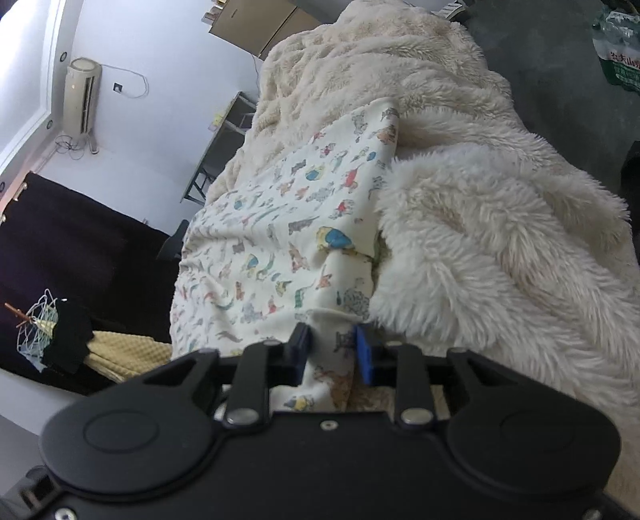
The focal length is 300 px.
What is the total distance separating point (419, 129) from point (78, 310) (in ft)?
6.747

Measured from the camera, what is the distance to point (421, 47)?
0.308 metres

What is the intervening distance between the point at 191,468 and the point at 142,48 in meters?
2.718

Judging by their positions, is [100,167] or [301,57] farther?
[100,167]

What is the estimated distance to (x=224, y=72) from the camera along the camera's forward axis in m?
1.814

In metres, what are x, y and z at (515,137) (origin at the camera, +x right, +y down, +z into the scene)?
(0.152, -0.102, 0.195)

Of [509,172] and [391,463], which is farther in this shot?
[509,172]

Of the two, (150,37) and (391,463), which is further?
(150,37)

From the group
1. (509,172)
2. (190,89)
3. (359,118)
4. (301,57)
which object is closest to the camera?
(509,172)

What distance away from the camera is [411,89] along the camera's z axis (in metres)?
0.252

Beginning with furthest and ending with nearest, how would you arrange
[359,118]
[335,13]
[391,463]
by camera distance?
[335,13] → [359,118] → [391,463]

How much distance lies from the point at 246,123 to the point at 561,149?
1.987 metres

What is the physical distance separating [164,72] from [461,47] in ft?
7.913

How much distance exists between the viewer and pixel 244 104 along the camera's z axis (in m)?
1.999

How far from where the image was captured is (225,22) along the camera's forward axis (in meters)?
1.154

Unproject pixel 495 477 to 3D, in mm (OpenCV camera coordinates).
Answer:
(33, 43, 40)

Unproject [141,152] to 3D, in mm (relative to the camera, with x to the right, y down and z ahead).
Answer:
(-1951, -1127, 2464)

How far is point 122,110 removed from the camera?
2020 mm

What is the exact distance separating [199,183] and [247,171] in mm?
2253

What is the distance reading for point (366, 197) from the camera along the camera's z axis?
156mm

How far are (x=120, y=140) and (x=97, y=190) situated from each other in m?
0.576

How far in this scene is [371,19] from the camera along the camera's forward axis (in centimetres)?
43.2

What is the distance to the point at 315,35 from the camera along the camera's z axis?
21.18 inches
